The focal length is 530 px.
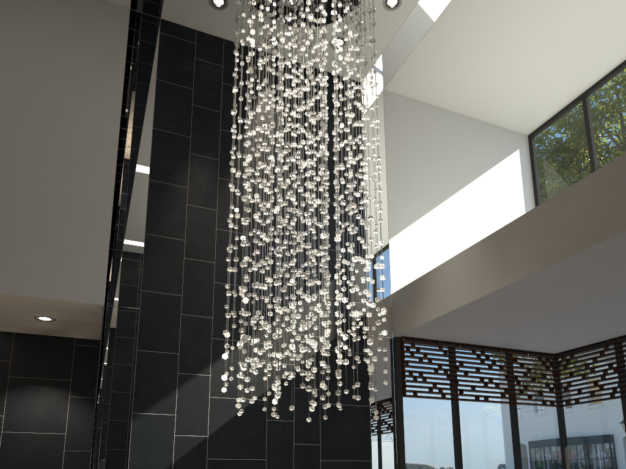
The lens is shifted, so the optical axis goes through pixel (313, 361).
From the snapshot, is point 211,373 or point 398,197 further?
point 398,197

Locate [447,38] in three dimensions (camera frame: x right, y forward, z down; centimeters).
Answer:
(145, 569, -348)

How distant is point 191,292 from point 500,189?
173 inches

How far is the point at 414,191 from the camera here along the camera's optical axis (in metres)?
6.29

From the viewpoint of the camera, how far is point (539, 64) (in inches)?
238

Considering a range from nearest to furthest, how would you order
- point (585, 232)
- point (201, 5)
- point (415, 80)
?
point (585, 232) → point (201, 5) → point (415, 80)

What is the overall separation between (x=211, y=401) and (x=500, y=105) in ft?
17.3

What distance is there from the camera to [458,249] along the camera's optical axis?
20.9 feet

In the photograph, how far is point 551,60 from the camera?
19.7ft

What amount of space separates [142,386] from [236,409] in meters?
0.86

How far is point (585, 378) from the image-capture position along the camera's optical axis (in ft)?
19.9

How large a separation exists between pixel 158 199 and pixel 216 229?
0.61 m

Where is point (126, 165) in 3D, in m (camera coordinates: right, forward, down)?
(-1.75, 4.97, -1.84)

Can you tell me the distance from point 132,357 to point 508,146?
5.66 metres

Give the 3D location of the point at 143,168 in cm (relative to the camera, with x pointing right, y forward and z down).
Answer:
(-161, 502, -183)

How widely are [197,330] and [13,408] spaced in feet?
7.01

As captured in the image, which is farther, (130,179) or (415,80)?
(415,80)

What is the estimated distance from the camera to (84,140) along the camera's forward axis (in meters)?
4.86

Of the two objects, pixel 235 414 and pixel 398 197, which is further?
pixel 398 197

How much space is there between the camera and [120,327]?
4641 mm

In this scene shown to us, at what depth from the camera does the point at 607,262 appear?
3.75 m

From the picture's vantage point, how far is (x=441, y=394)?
227 inches

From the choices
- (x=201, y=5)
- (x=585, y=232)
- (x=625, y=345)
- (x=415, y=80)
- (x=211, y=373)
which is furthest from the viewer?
(x=415, y=80)
